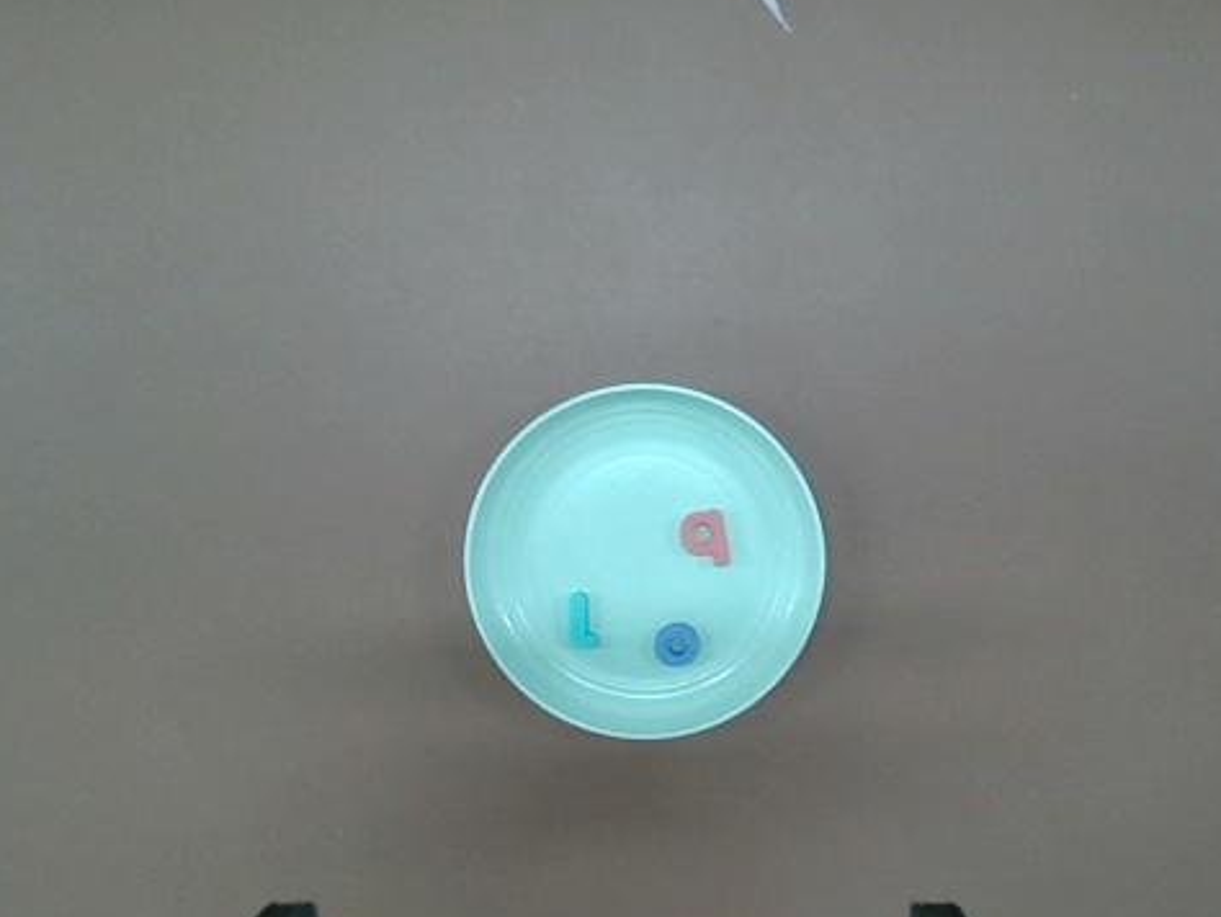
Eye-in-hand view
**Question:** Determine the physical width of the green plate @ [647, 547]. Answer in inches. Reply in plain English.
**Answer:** Side to side, the width of the green plate @ [647, 547] is about 8 inches.

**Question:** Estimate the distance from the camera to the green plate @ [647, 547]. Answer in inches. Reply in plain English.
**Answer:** The z-distance from the camera to the green plate @ [647, 547] is 22 inches.

